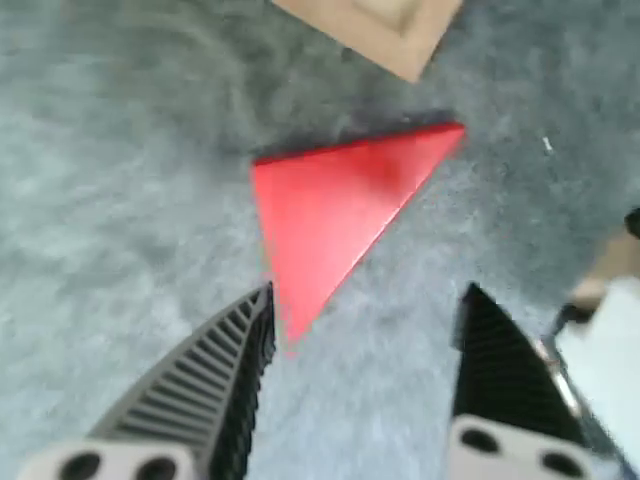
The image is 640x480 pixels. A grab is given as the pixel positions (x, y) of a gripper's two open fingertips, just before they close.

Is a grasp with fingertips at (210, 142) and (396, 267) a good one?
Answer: Yes

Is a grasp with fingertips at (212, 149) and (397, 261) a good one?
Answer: Yes

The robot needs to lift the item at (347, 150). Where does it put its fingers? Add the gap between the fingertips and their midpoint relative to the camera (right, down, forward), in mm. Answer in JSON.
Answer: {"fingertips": [[220, 152], [391, 257]], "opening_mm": 70, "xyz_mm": [-2, -12, 153]}

